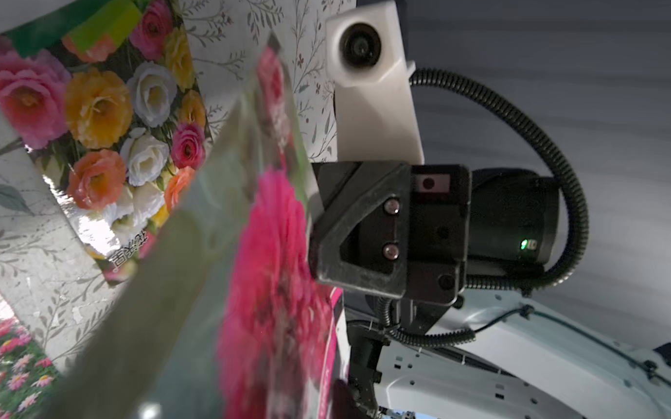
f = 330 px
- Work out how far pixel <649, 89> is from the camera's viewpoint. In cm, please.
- It's 48.2 cm away.
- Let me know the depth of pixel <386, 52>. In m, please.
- About 0.154 m.
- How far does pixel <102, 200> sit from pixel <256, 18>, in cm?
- Best guess: 18.6 cm.
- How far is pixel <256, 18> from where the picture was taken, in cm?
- About 26.3 cm from the camera.
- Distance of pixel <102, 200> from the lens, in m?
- It's roughly 0.160 m from the lens.
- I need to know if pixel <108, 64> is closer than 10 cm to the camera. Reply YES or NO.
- NO
